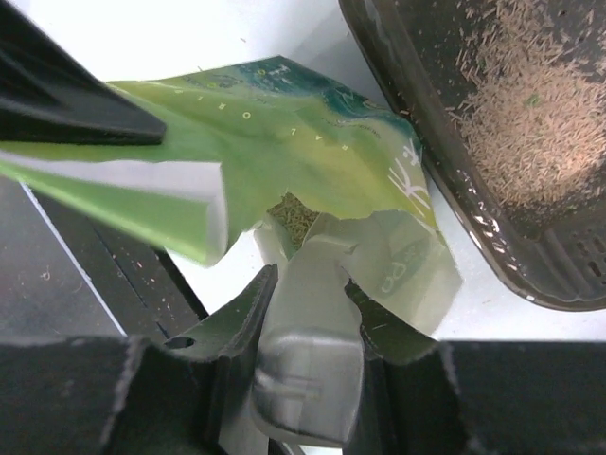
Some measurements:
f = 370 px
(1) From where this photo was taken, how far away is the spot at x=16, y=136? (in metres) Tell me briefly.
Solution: In this image, the depth of the spot at x=16, y=136 is roughly 0.115 m.
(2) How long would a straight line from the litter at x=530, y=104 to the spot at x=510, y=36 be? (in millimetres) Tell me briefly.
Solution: Going straight from the litter at x=530, y=104 to the spot at x=510, y=36 covers 59 mm.
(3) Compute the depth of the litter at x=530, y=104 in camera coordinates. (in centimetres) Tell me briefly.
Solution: The litter at x=530, y=104 is at a depth of 31.0 cm.
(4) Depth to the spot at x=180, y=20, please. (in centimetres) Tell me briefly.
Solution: From the lens, the spot at x=180, y=20 is about 39.9 cm away.
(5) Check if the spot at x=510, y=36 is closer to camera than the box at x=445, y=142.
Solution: no
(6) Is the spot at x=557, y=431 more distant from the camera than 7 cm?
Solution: no
